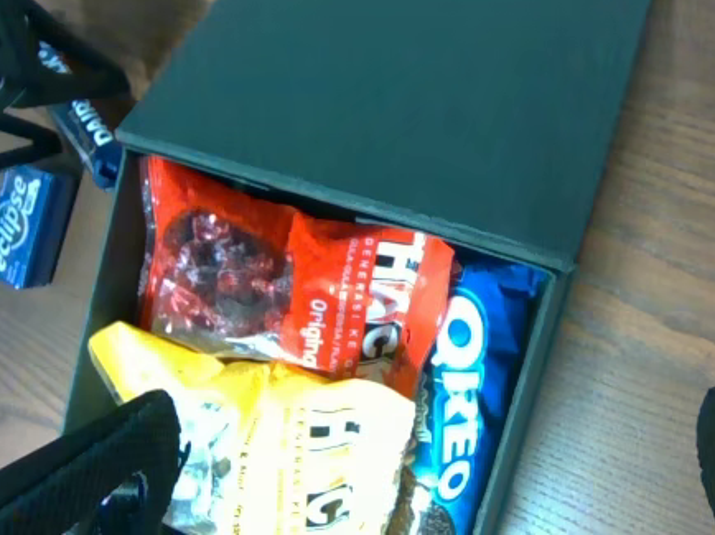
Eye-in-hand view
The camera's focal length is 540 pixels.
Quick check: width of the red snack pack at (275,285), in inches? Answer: roughly 2.7 inches
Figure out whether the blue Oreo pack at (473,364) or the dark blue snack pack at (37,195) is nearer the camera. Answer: the blue Oreo pack
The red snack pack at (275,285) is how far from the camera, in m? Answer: roughly 0.242 metres
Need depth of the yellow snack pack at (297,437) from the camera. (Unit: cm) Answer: roughly 21.4 centimetres
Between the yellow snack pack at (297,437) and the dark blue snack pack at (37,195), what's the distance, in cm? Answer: roughly 24.6 centimetres
